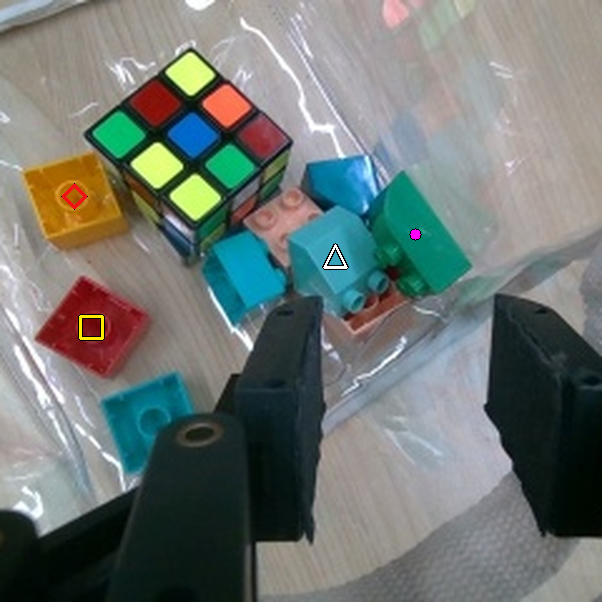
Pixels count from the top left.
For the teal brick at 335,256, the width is 1.6 inches.
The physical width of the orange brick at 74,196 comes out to 1.3 inches.
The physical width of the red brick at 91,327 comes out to 1.3 inches.
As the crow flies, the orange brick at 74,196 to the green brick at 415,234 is 5.8 inches.
